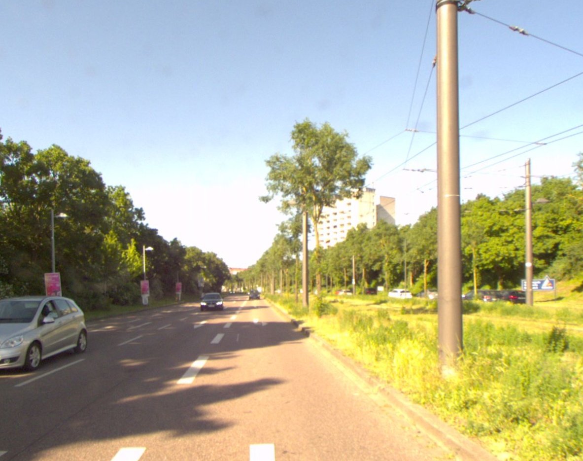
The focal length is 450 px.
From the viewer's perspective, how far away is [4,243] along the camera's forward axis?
27.7 meters

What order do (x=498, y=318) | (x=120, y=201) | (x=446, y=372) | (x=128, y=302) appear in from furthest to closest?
1. (x=120, y=201)
2. (x=128, y=302)
3. (x=498, y=318)
4. (x=446, y=372)

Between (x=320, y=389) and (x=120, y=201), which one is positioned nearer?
(x=320, y=389)

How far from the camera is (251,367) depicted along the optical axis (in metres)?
9.57

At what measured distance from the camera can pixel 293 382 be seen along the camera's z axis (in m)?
7.89

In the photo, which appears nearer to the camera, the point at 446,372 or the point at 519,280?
the point at 446,372

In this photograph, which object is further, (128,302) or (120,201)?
(120,201)

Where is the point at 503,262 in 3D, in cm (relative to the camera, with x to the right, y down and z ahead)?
(2306, 385, 5312)

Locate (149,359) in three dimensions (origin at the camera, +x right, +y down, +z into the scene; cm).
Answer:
(-367, 327, 1076)

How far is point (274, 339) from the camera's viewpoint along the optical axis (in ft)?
48.1

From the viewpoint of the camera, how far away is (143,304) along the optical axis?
45596mm

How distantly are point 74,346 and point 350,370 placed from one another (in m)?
7.45

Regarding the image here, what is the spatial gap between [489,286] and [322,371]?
53.6 m

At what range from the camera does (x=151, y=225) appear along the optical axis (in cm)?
5999

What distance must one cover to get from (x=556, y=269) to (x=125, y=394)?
50.8 metres

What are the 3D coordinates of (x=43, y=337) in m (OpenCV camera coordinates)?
(-5.57, 2.36, 9.18)

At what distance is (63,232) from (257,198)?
19.9 m

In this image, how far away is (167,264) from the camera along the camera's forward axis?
193 feet

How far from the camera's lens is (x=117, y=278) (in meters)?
45.7

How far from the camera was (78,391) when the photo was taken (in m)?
7.21

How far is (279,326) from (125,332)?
6758 mm

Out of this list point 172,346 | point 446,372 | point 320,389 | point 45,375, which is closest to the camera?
point 446,372

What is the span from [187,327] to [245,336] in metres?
5.70
